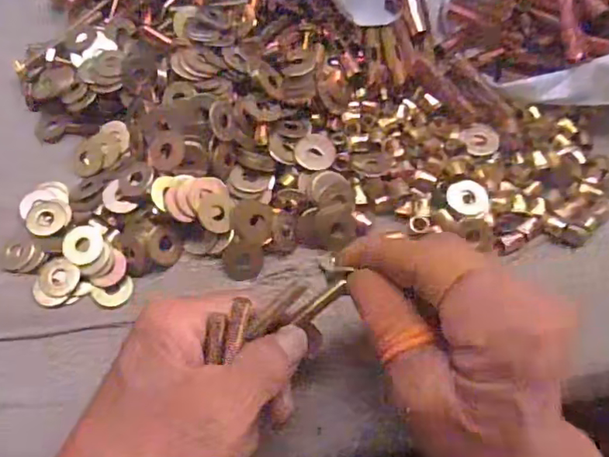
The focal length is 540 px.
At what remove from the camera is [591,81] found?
0.324m

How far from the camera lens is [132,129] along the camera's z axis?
29.7 cm

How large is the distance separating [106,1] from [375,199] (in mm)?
210

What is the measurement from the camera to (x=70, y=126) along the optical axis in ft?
1.009

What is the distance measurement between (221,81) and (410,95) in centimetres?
11.4

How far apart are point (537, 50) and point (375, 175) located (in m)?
0.121

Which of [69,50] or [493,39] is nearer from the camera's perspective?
[69,50]

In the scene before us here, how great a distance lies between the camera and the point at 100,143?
30.4 cm

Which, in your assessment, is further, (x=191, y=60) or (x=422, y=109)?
(x=422, y=109)

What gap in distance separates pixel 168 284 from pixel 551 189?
0.211m

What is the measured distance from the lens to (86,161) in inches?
11.82

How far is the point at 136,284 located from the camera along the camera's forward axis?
27.3 cm

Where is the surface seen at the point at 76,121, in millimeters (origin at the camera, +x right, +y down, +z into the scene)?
(-136, -64, 306)

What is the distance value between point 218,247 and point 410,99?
147 millimetres

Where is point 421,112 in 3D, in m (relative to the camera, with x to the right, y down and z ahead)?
(0.066, -0.068, 0.331)

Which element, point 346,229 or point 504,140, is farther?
point 504,140

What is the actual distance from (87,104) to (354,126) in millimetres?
157

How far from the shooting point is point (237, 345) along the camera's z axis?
208 mm

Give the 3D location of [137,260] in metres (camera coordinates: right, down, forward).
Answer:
(-0.087, 0.016, 0.270)

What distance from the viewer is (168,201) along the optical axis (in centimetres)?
26.6

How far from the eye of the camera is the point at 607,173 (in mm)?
321
